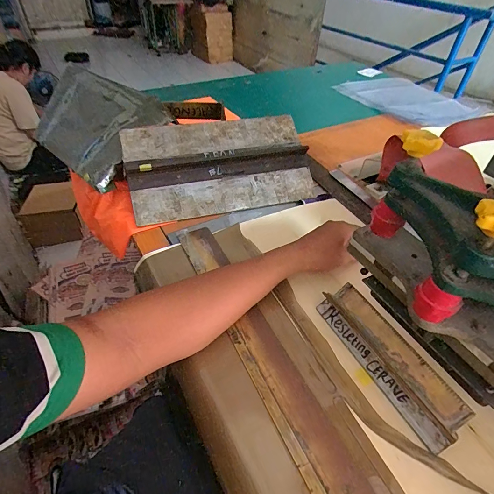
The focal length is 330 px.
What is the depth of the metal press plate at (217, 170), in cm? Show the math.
Edge pixels: (124, 172), (308, 148)
Actual span ≈ 36.3 cm
Span in the image = sqrt((308 - 124)^2 + (172 - 148)^2) = 186 px
Distance = focal length * actual span / span in the image = 330 * 36.3 / 186 = 64.4 cm
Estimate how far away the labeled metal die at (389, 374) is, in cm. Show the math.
Edge pixels: (322, 293), (455, 433)
Actual span ≈ 23.2 cm
Span in the image = sqrt((455 - 322)^2 + (433 - 293)^2) = 193 px
Distance = focal length * actual span / span in the image = 330 * 23.2 / 193 = 39.7 cm
